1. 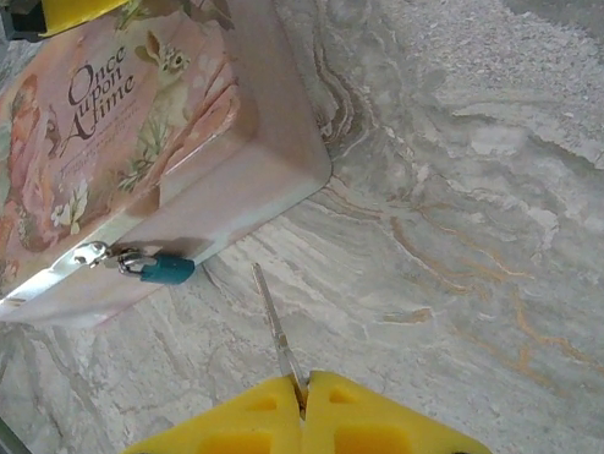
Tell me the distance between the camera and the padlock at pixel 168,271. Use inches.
11.3

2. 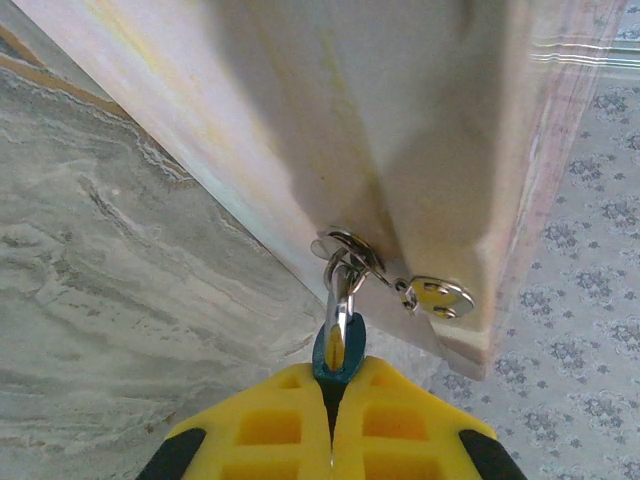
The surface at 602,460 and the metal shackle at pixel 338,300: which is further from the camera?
surface at 602,460

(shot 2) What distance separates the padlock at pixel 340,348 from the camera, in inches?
3.3

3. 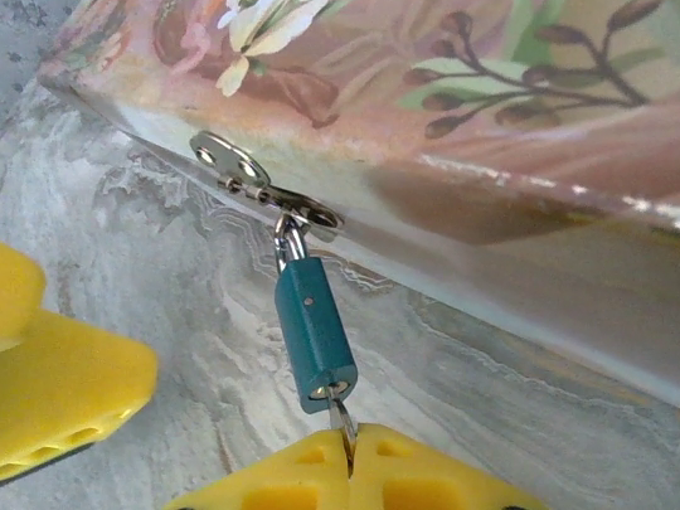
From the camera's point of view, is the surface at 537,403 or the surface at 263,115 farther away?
surface at 537,403

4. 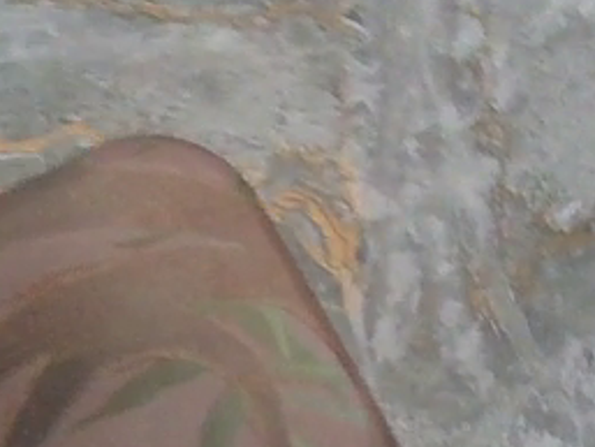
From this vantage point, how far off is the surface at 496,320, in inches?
8.5

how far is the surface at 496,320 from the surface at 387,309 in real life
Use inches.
1.1

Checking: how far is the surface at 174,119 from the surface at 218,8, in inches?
1.1

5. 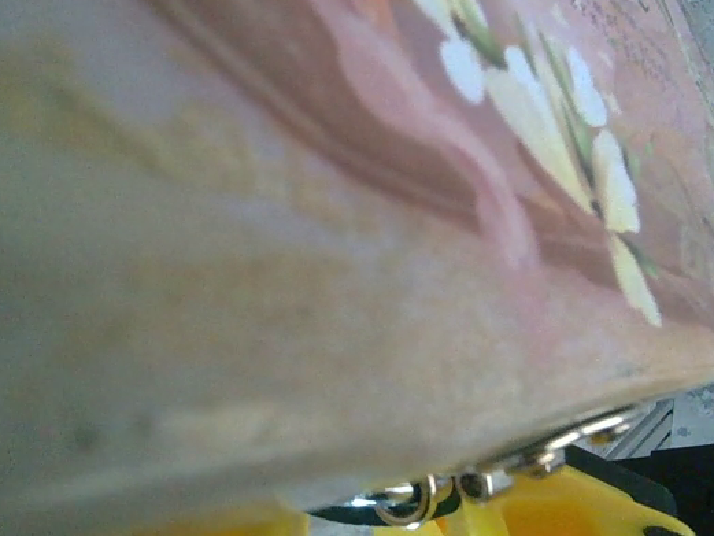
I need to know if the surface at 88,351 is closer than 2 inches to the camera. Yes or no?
Yes

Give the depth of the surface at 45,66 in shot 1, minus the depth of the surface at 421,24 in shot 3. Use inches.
10.4

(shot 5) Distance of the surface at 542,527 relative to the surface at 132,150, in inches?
2.7

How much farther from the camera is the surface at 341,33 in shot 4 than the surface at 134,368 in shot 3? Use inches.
2.7

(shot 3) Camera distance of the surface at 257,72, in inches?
3.3

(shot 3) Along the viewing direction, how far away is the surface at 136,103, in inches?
4.5

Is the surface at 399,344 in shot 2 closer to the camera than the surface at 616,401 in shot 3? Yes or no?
No

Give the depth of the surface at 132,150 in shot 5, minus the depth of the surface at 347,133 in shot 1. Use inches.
-9.3

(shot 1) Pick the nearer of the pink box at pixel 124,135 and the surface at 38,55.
pink box at pixel 124,135

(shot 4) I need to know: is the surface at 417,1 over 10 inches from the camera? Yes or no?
No

